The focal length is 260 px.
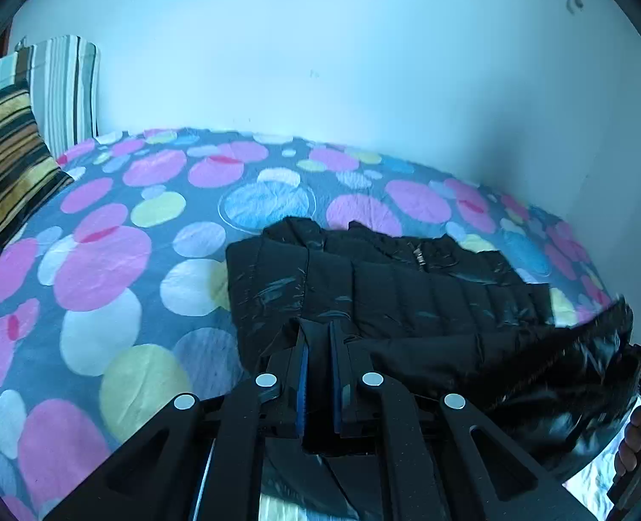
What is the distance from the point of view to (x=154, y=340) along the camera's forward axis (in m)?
0.218

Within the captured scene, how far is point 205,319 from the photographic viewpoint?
0.252 m

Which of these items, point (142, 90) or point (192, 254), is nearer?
point (192, 254)

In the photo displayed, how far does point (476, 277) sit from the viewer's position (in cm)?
34.4

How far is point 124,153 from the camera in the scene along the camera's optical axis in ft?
1.655

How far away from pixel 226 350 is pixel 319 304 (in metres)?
0.102

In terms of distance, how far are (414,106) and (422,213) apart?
345 mm

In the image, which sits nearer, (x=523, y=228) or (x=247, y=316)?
(x=247, y=316)

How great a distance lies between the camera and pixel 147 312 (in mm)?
239

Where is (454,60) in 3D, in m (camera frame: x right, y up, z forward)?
(0.356, 0.533, 0.476)

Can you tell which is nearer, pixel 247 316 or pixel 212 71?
pixel 247 316

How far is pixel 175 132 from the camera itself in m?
0.624

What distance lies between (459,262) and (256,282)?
299 millimetres

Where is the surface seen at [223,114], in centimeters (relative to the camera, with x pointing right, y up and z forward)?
(-27.8, 41.9, 63.1)

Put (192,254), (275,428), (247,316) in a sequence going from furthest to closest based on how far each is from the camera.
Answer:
(192,254), (247,316), (275,428)

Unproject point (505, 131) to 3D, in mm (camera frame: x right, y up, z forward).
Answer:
(566, 398, 583)

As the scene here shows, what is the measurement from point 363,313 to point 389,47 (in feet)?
2.145

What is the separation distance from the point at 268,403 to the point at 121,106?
0.995 meters

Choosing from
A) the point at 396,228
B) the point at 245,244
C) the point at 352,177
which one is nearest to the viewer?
the point at 245,244

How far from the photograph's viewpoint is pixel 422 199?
1.729 ft

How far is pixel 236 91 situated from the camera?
586mm

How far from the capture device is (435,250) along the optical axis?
374 millimetres

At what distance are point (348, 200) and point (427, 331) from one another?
0.297m
